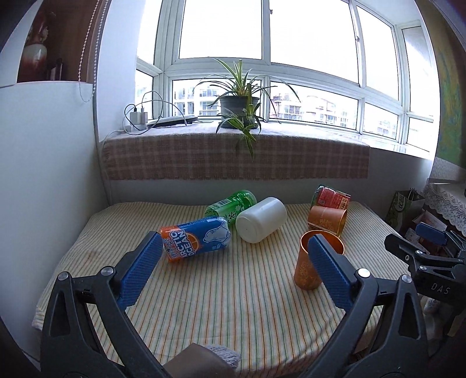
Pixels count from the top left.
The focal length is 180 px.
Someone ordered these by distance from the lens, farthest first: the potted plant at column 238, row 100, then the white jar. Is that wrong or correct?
correct
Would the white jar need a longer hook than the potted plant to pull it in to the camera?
no
